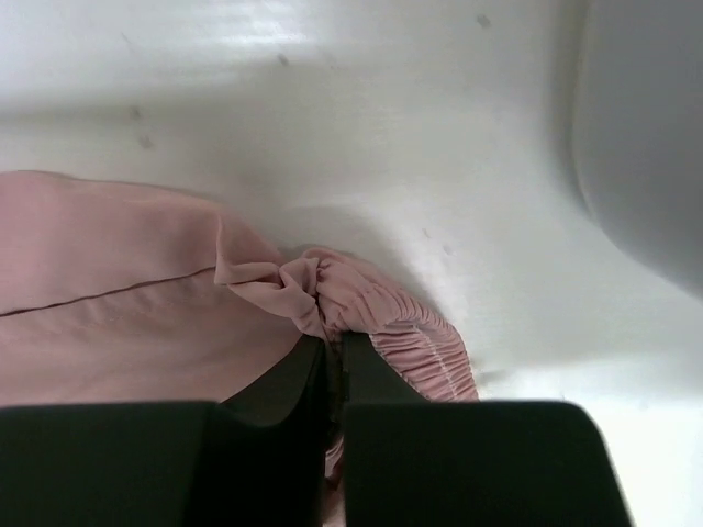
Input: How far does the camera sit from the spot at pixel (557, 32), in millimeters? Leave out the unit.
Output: 133
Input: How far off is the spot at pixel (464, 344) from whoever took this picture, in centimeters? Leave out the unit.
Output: 16.6
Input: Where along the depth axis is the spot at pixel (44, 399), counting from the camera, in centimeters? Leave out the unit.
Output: 14.2
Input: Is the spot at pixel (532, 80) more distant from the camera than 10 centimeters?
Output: yes
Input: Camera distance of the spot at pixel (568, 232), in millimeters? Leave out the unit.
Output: 160
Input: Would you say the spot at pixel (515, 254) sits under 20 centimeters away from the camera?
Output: yes
